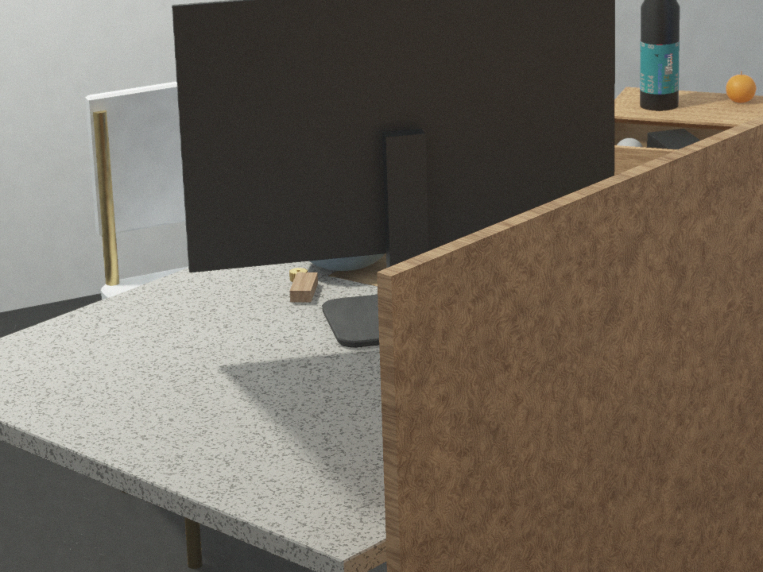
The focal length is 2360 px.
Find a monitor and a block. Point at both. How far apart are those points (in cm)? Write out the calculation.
Monitor: at (383, 125), depth ≈ 321.5 cm
Block: at (304, 287), depth ≈ 341.0 cm
Offset in the image plane ≈ 24.8 cm
Depth offset = 341.0 − 321.5 = 19.5 cm
Straight-line distance = √(offset in the image plane² + depth offset²) = √(24.8² + 19.5²) = 31.5 cm
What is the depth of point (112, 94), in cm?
461.1
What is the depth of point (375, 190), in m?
3.245
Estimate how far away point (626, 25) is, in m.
6.417
